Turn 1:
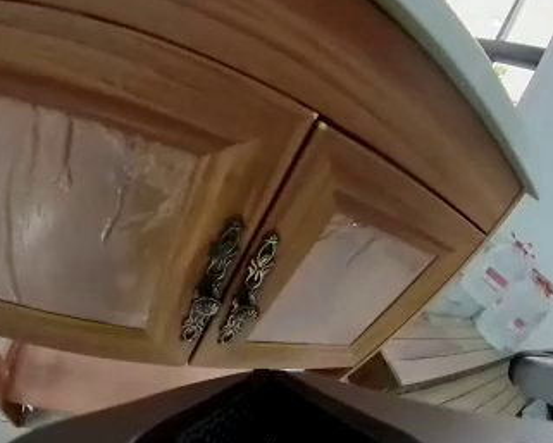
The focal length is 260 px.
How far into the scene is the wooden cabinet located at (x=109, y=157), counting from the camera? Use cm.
That's 12.6 centimeters.

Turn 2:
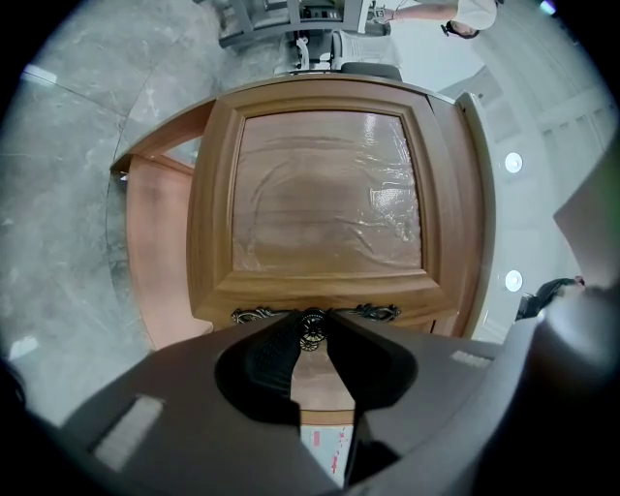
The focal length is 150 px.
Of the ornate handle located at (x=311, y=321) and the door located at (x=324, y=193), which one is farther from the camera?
The door sits farther back.

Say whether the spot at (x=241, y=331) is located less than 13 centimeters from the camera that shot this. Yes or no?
Yes

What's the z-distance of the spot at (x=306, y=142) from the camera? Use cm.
12.1 centimeters.

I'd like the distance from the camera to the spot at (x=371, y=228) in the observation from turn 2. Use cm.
Estimated at 11.7 centimeters.

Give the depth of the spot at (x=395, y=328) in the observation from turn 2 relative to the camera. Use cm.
It's roughly 6.1 centimeters from the lens.

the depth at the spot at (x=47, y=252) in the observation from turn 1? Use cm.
Somewhere near 14.2 centimeters.

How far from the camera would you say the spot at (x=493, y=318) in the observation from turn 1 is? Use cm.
134.1 centimeters, roughly.

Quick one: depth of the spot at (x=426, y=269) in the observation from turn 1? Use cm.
I'd say 27.5 centimeters.

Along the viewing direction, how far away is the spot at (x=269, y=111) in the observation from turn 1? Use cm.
Somewhere near 13.5 centimeters.

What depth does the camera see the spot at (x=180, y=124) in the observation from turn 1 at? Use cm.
It's roughly 12.7 centimeters from the lens.

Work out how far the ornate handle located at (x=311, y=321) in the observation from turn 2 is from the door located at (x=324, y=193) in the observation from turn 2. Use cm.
roughly 10.1 centimeters

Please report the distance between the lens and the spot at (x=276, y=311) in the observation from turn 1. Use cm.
The spot at (x=276, y=311) in the observation from turn 1 sits about 24.0 centimeters away.

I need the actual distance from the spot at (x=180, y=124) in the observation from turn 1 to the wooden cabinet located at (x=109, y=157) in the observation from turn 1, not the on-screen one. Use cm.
~4.3 centimeters

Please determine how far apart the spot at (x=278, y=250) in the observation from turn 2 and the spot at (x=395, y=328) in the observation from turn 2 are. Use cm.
I get 9.8 centimeters.

